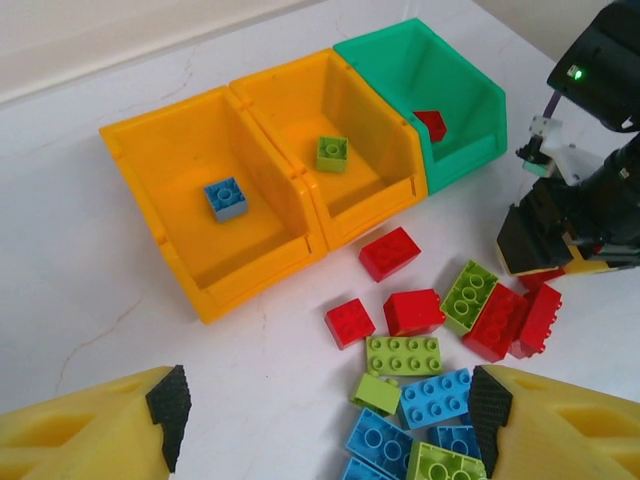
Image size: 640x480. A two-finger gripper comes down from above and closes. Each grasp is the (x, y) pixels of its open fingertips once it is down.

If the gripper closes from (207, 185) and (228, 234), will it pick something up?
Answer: Yes

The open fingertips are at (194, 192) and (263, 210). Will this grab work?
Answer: No

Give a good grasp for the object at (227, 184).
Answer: [[212, 178], [234, 239]]

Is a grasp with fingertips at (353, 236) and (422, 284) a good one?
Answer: No

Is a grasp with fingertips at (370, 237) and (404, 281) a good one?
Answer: No

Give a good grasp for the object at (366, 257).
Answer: [[353, 279], [419, 241]]

